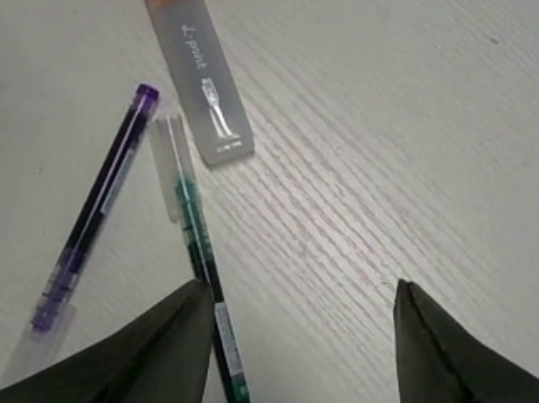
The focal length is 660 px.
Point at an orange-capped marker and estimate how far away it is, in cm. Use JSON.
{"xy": [208, 97], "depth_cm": 28.5}
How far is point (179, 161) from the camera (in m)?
0.280
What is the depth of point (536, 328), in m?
0.288
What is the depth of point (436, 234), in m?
0.291
